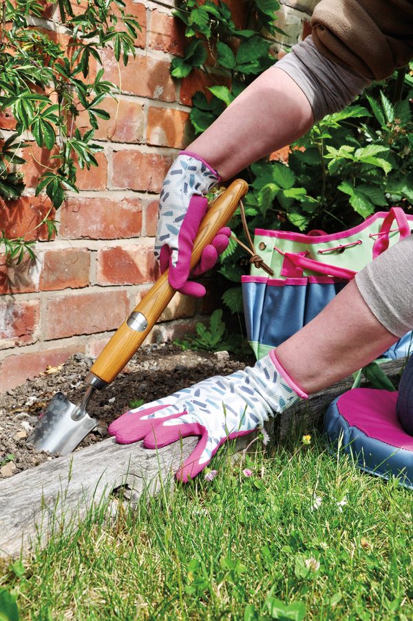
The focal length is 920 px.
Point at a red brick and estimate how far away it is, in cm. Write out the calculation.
Location: (85, 313)
Edge pixels: (47, 321), (129, 304)
Size in pixels = sqrt((129 - 47)^2 + (321 - 304)^2) = 84 px
Actual size ≈ 12.8 cm
Depth = focal length * actual size / size in pixels = 920 * 12.8 / 84 = 140.2 cm
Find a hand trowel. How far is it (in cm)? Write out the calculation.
Location: (125, 340)
Edge pixels: (45, 449), (243, 181)
Size in pixels = sqrt((243 - 45)^2 + (449 - 181)^2) = 333 px
Actual size ≈ 42.3 cm
Depth = focal length * actual size / size in pixels = 920 * 42.3 / 333 = 116.9 cm
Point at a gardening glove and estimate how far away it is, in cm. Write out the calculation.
Location: (211, 412)
Edge pixels: (120, 442), (294, 383)
Size in pixels = sqrt((294 - 120)^2 + (442 - 383)^2) = 184 px
Actual size ≈ 22.5 cm
Depth = focal length * actual size / size in pixels = 920 * 22.5 / 184 = 112.5 cm
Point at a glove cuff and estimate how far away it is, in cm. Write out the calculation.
Location: (287, 376)
Edge pixels: (270, 351), (304, 398)
Size in pixels = sqrt((304 - 270)^2 + (398 - 351)^2) = 58 px
Actual size ≈ 7.1 cm
Depth = focal length * actual size / size in pixels = 920 * 7.1 / 58 = 112.6 cm
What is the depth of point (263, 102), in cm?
114.6
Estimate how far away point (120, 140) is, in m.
1.394
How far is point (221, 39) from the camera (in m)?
1.507
